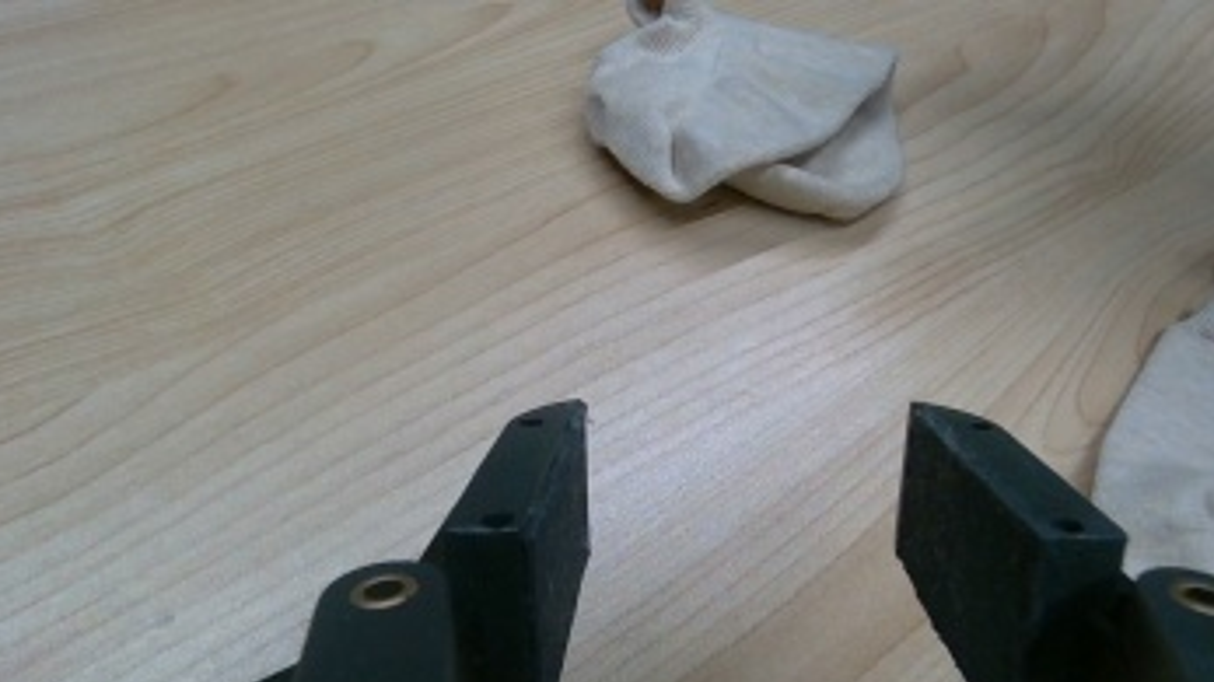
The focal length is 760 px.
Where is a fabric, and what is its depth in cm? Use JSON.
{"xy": [739, 103], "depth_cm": 20.8}
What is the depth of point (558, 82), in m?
0.24
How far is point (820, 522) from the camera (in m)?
0.16
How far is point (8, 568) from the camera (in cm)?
13.8
